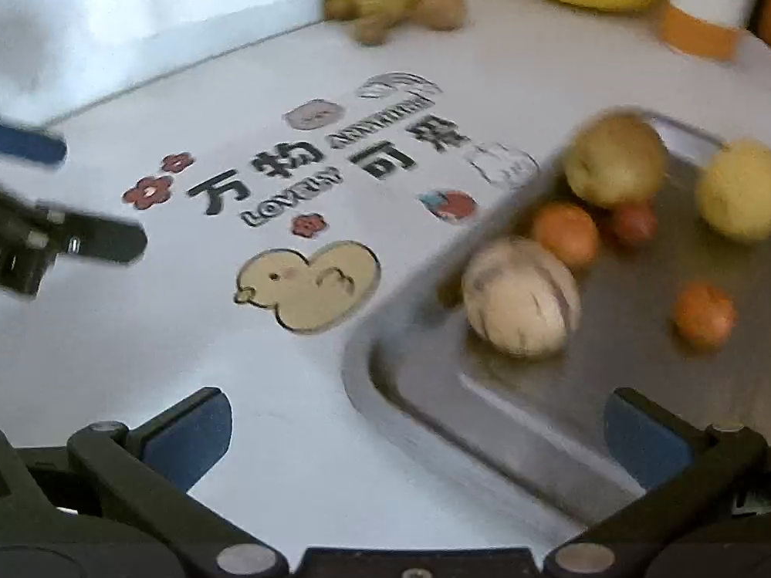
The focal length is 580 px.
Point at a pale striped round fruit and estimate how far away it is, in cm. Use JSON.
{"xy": [519, 298], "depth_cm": 23.1}
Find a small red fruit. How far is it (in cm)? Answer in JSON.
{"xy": [635, 224], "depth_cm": 29.5}
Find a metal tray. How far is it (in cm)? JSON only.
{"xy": [411, 394], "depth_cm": 23.9}
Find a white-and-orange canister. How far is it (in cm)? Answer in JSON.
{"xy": [708, 5], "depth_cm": 44.6}
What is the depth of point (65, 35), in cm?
34.6
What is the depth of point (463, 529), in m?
0.197
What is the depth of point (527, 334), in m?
0.233
